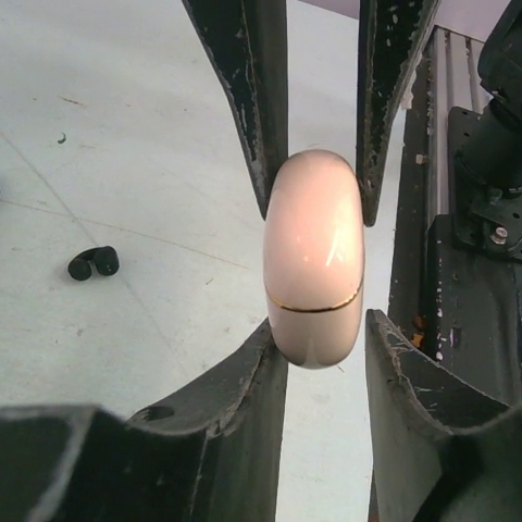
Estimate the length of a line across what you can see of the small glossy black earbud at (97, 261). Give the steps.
Physical size ≈ 2.7 cm
Edge pixels: (68, 267), (117, 258)
Apparent size = √((117 - 68)² + (267 - 258)²) = 50 px
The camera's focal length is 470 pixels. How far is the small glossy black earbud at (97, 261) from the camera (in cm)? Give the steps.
Distance from the camera = focal length × physical size / apparent size = 470 × 2.7 / 50 = 25.4 cm
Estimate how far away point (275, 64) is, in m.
0.111
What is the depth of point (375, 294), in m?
0.314
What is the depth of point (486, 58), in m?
0.340
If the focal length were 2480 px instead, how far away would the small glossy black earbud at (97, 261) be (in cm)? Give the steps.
Distance from the camera = focal length × physical size / apparent size = 2480 × 2.7 / 50 = 133.9 cm
